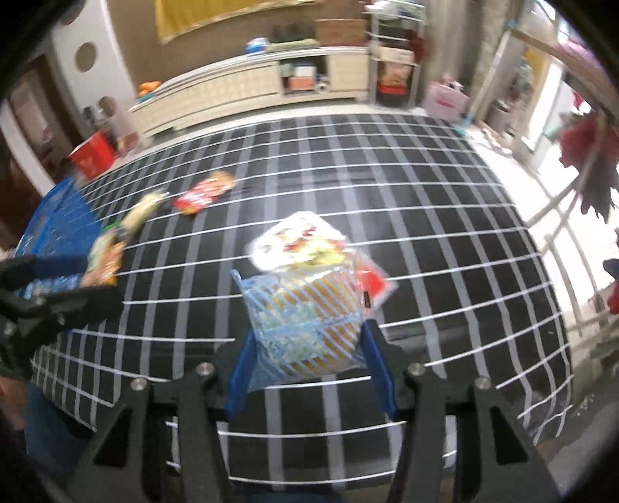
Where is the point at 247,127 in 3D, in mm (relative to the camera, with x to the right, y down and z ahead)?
(-131, -281, 424)

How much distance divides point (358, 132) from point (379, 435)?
0.446 meters

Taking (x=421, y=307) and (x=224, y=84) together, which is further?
(x=224, y=84)

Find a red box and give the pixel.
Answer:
[93, 155]

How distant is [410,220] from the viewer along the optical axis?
10.59 inches

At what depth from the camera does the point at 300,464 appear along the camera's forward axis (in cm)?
14.8

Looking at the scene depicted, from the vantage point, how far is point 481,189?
0.292m

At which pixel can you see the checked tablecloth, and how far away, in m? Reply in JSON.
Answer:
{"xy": [425, 240], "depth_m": 0.253}

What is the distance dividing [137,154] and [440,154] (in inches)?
80.50

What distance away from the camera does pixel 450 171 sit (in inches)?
12.36

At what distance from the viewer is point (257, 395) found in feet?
0.608

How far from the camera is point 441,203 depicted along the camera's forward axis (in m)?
0.280

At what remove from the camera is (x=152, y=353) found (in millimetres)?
209

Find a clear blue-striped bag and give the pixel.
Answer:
(306, 321)

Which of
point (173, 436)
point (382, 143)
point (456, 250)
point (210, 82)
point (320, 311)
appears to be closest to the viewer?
point (320, 311)

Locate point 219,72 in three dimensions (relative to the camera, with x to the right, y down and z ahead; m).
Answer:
(-0.576, -1.210, 1.062)

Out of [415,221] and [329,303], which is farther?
[415,221]

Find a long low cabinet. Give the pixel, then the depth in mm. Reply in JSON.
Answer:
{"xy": [251, 88], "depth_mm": 1215}

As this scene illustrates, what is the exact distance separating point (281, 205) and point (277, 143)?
6.24 inches

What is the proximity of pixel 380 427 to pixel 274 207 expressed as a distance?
0.273 metres

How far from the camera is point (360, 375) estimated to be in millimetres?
188
